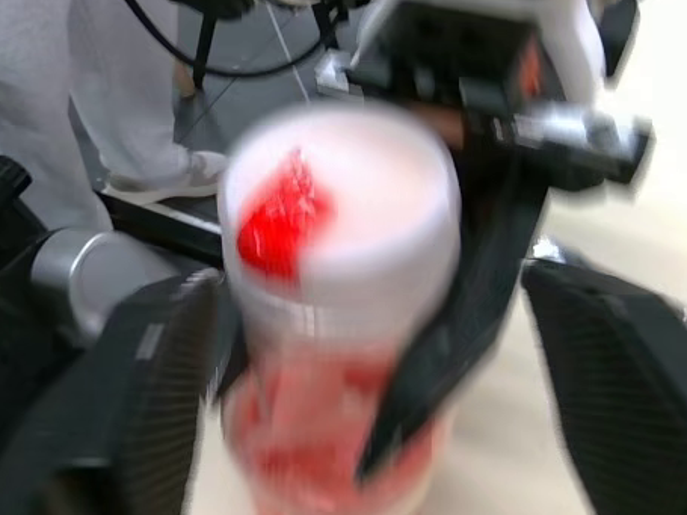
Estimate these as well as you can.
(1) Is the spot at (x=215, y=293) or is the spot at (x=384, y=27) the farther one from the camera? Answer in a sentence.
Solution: Of the spot at (x=215, y=293) and the spot at (x=384, y=27), the one with the larger depth is the spot at (x=384, y=27).
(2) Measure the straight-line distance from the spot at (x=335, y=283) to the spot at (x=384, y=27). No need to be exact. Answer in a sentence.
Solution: The Euclidean distance from the spot at (x=335, y=283) to the spot at (x=384, y=27) measures 8 cm.
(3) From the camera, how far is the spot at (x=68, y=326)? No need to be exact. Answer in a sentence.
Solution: The spot at (x=68, y=326) appears at a camera distance of 41 cm.
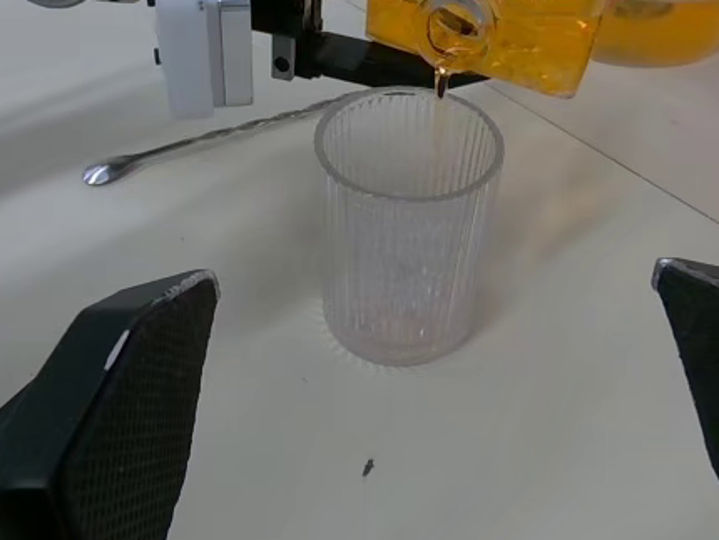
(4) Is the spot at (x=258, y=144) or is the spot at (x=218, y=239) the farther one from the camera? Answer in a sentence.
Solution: Of the spot at (x=258, y=144) and the spot at (x=218, y=239), the one with the larger depth is the spot at (x=258, y=144).
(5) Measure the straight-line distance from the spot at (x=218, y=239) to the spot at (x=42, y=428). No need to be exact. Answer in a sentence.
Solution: The Euclidean distance from the spot at (x=218, y=239) to the spot at (x=42, y=428) measures 27 cm.
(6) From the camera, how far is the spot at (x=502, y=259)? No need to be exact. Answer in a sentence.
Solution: The spot at (x=502, y=259) appears at a camera distance of 32 cm.
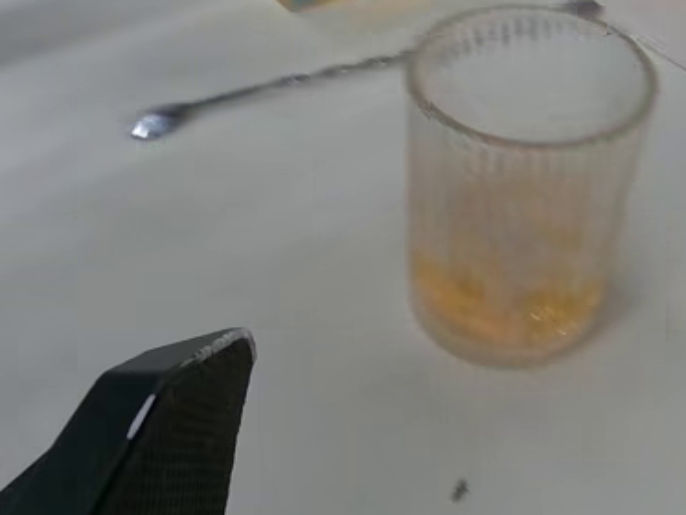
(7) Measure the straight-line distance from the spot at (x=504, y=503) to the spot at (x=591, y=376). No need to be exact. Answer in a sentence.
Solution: The Euclidean distance from the spot at (x=504, y=503) to the spot at (x=591, y=376) measures 5 cm.
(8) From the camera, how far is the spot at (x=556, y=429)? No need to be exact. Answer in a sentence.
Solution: The spot at (x=556, y=429) appears at a camera distance of 22 cm.
